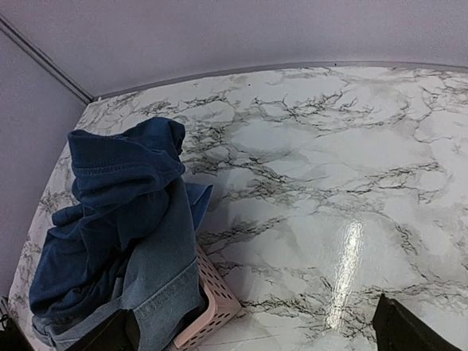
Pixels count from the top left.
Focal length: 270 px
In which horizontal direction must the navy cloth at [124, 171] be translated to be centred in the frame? Right.
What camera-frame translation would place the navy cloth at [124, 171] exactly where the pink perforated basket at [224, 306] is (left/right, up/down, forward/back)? Right: 49 mm, down: 128 mm, forward: 106 mm.
